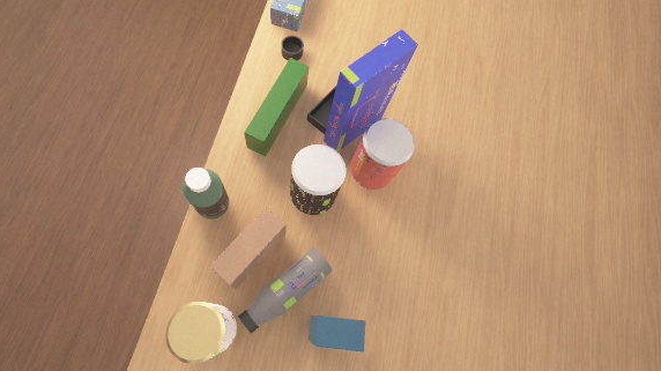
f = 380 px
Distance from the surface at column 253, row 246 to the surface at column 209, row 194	9.2 cm
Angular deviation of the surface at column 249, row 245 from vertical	90 degrees
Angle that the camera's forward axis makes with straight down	21 degrees
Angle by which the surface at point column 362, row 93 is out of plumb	0 degrees
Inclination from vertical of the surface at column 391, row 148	90 degrees
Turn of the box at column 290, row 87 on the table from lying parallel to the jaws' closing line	65 degrees
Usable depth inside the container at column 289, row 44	1.8 cm
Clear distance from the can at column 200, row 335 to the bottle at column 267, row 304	0.7 cm
